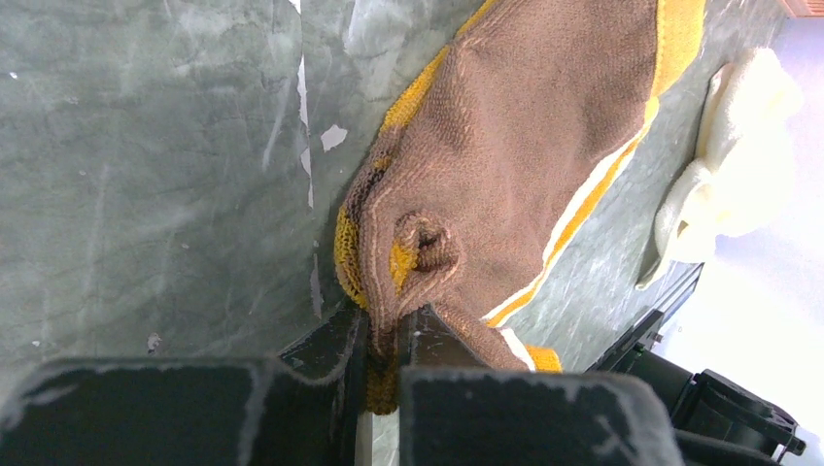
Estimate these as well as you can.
gripper advance to level with the brown towel at (525, 146): 0.05 meters
the brown towel at (525, 146) left/right of gripper: Right
